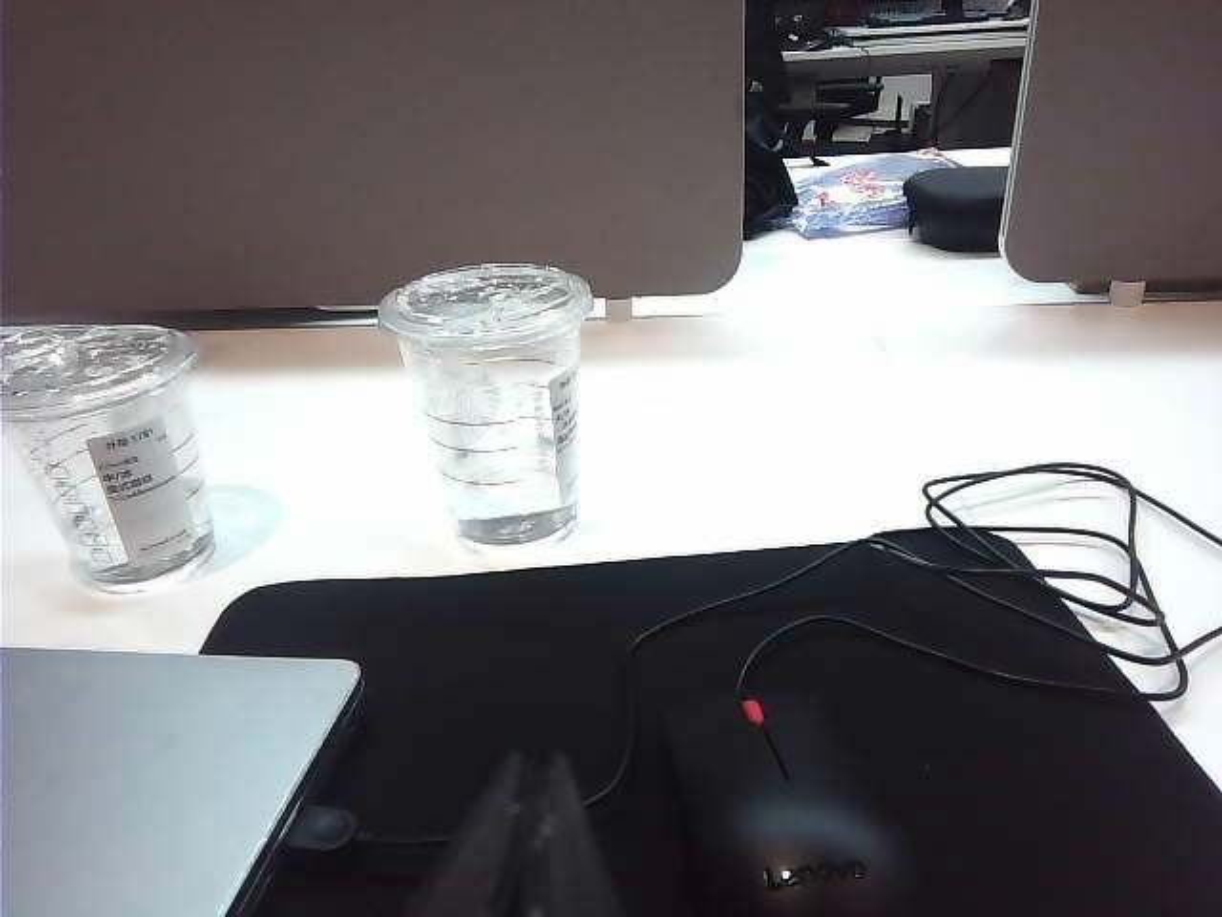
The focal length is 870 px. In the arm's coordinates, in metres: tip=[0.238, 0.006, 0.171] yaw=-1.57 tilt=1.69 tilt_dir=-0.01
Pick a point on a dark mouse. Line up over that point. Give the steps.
Dark mouse: pixel (787, 831)
Spot straight below the gripper: below the picture
Gap right in the picture ≈ 0.047 m
Gap up in the picture ≈ 0.105 m
Picture right, in the arm's axes = (cos(yaw), sin(yaw)) = (cos(-1.57), sin(-1.57)) = (0.001, -1.000)
Picture up, in the arm's axes = (-sin(yaw), cos(yaw)) = (1.000, 0.001)
Move = gap right * picture right + gap up * picture up = 0.047 * (0.001, -1.000) + 0.105 * (1.000, 0.001) = (0.105, -0.047) m
Goal = tip + move = (0.238, 0.006) + (0.105, -0.047) = (0.343, -0.041) m
Distance to move = sqrt(0.105^2 + (-0.047)^2) = 0.115 m
Lined up to begin with (within 0.02 m)? 0.115 >= 0.02, so no
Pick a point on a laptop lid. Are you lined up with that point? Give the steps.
Laptop lid: pixel (155, 768)
Spot straight below the gripper: below the picture
Gap right in the picture ≈ -0.150 m
Gap up in the picture ≈ 0.138 m
Picture right, in the arm's axes = (cos(yaw), sin(yaw)) = (cos(-1.57), sin(-1.57)) = (0.001, -1.000)
Picture up, in the arm's axes = (-sin(yaw), cos(yaw)) = (1.000, 0.001)
Move = gap right * picture right + gap up * picture up = -0.150 * (0.001, -1.000) + 0.138 * (1.000, 0.001) = (0.138, 0.150) m
Goal = tip + move = (0.238, 0.006) + (0.138, 0.150) = (0.376, 0.156) m
Distance to move = sqrt(0.138^2 + 0.150^2) = 0.204 m
Lined up (within 0.02 m)? 0.204 >= 0.02, so no
